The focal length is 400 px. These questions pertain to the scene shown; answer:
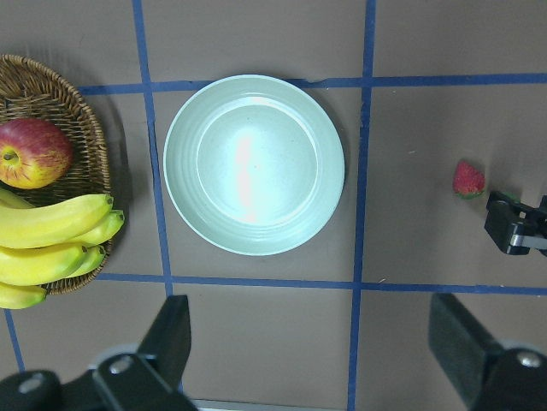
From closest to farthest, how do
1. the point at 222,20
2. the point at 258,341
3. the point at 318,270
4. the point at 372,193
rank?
the point at 222,20, the point at 372,193, the point at 318,270, the point at 258,341

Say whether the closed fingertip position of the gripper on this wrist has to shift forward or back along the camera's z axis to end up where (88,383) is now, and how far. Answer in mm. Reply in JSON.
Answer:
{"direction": "back", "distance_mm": 62}

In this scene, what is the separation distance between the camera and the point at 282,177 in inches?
17.68

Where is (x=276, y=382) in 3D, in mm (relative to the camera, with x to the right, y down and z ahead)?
(-5, 241, 542)

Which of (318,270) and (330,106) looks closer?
(330,106)

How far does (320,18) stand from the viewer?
0.402 meters

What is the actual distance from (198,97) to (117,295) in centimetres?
28.9

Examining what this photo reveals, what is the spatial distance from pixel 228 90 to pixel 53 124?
0.202 meters

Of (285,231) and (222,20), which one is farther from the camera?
(285,231)

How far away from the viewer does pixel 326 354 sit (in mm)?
519

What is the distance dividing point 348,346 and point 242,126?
0.306m

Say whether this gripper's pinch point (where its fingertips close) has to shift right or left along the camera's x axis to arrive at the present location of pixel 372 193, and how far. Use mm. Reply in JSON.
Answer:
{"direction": "right", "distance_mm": 91}

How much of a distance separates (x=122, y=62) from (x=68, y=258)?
0.218 metres

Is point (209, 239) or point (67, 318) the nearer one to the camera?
point (209, 239)

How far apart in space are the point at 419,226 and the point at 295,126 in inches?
7.11

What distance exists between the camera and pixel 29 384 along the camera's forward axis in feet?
0.300

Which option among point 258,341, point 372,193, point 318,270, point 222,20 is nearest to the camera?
point 222,20

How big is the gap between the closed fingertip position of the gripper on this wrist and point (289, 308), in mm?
358

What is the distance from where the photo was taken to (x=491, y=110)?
1.344 ft

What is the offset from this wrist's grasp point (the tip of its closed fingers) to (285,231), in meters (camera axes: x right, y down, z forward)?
(-0.006, -0.007, 0.305)

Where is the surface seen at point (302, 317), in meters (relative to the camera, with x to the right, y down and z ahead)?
(0.027, 0.143, 0.507)

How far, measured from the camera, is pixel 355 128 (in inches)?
16.90

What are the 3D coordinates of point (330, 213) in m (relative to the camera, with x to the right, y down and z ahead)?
(0.055, 0.010, 0.444)

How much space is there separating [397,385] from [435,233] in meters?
0.217

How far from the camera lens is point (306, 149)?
0.435 m

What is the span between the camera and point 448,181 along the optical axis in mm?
435

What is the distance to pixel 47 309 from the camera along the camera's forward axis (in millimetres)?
547
